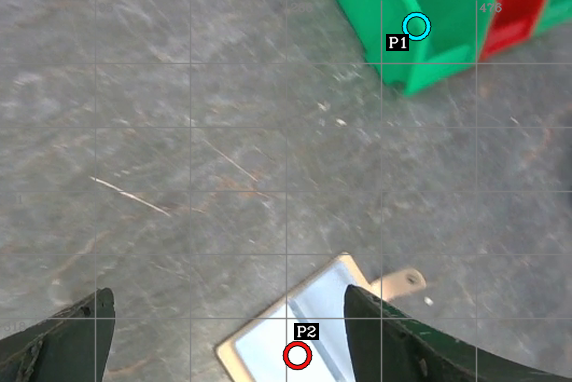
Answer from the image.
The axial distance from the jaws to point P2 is 7.9 centimeters.
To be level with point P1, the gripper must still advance 33.0 centimeters.
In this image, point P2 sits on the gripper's right.
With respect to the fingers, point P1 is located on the right.
